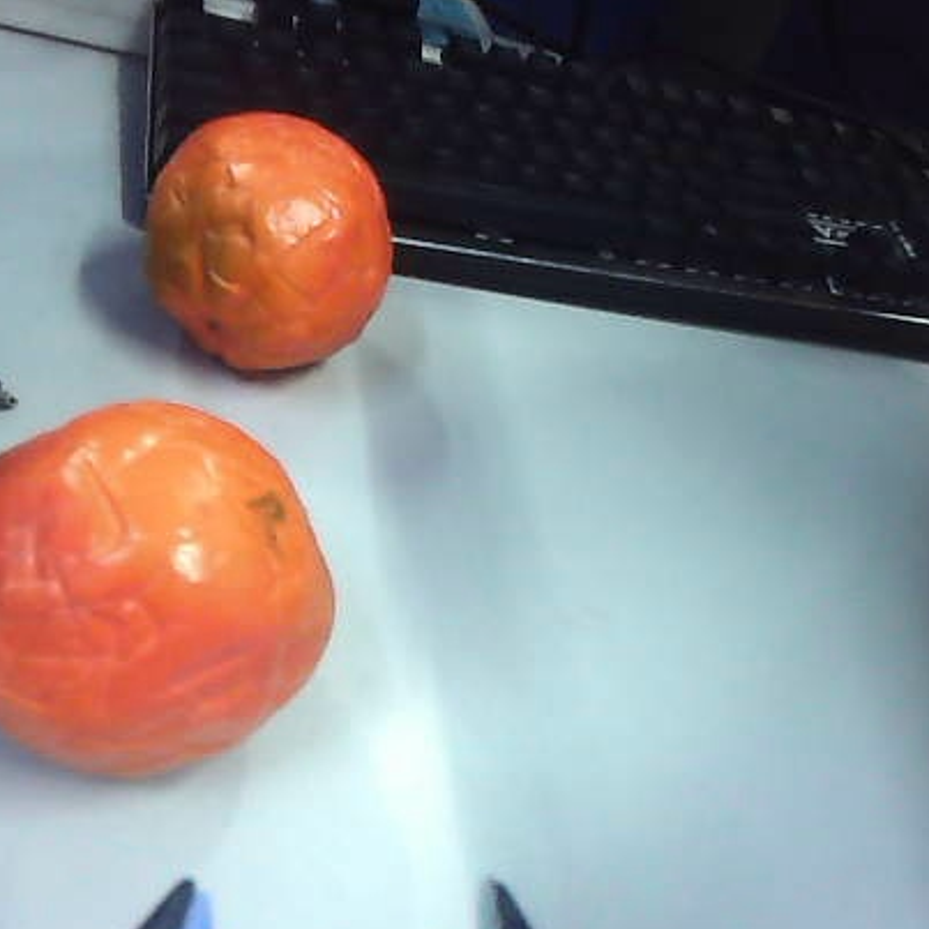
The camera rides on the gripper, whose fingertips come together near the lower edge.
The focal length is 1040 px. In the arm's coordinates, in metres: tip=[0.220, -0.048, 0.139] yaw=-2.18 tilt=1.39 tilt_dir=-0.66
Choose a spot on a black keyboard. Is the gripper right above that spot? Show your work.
Black keyboard: pixel (655, 153)
Spot straight below the gripper: below the picture
Error right in the picture ≈ 0.120 m
Error up in the picture ≈ 0.401 m
Picture right, in the arm's axes = (cos(yaw), sin(yaw)) = (cos(-2.18), sin(-2.18)) = (-0.572, -0.820)
Picture up, in the arm's axes = (-sin(yaw), cos(yaw)) = (0.820, -0.572)
Move = error right * picture right + error up * picture up = 0.120 * (-0.572, -0.820) + 0.401 * (0.820, -0.572) = (0.260, -0.328) m
Target = tip + move = (0.220, -0.048) + (0.260, -0.328) = (0.480, -0.376) m
Length of the move = sqrt(0.260^2 + (-0.328)^2) = 0.419 m
Lined up (within 0.02 m)? 0.419 >= 0.02, so no
